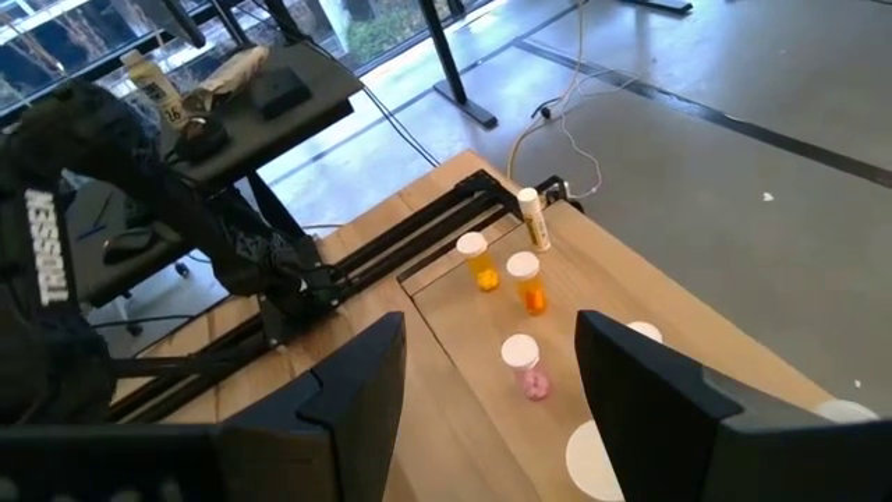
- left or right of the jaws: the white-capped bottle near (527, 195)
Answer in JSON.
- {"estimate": "right"}
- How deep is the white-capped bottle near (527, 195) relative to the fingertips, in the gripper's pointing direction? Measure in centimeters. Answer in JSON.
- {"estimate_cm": 31.1}
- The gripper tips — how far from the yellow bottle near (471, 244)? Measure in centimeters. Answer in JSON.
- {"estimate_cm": 30.3}
